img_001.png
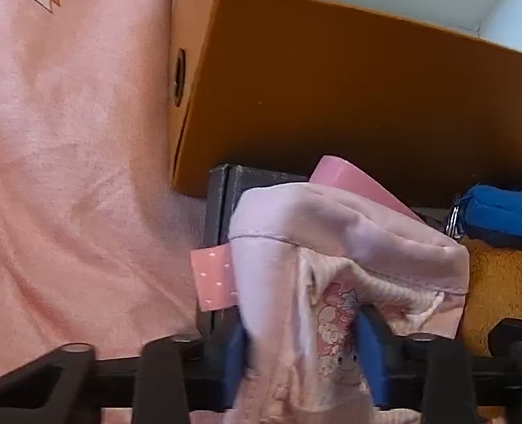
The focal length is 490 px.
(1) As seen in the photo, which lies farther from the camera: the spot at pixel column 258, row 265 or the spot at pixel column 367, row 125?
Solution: the spot at pixel column 367, row 125
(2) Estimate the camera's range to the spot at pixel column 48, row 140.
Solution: about 22.7 centimeters
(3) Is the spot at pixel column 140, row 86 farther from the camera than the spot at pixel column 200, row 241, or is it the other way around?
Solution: the spot at pixel column 140, row 86
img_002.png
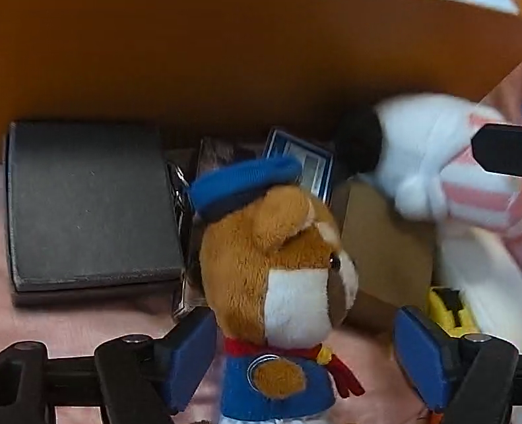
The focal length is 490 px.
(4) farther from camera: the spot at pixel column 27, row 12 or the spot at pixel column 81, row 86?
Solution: the spot at pixel column 81, row 86
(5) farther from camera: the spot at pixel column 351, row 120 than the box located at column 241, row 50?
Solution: yes
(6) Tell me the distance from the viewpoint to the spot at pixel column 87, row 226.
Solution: about 19.3 centimeters
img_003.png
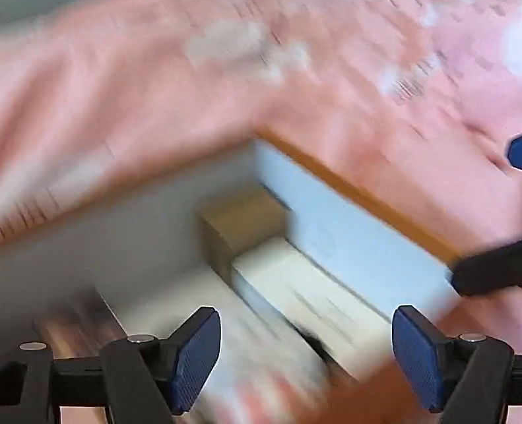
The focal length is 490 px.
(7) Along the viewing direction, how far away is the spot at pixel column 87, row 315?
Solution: about 35.2 centimeters
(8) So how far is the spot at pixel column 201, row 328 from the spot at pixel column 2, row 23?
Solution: about 199.4 centimeters
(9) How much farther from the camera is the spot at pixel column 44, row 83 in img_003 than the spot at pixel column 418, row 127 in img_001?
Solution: 27.6 centimeters
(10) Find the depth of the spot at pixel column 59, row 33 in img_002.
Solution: about 16.4 centimeters
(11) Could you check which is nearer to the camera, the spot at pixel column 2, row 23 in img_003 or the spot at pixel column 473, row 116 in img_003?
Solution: the spot at pixel column 473, row 116 in img_003
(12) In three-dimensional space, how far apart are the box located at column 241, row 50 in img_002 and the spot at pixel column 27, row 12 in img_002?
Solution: about 9.0 centimeters
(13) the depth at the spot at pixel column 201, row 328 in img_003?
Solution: about 12.1 centimeters
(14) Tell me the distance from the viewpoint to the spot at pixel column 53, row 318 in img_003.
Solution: about 34.8 centimeters
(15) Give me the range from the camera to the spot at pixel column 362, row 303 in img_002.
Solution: about 23.5 centimeters
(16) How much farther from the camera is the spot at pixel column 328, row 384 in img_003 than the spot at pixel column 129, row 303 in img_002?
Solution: 6.8 centimeters
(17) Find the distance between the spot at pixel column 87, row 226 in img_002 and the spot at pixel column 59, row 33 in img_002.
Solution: about 7.7 centimeters
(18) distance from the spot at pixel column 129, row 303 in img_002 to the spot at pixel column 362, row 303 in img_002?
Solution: about 10.9 centimeters
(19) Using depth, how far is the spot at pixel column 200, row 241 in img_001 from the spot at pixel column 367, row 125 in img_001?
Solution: about 9.5 centimeters
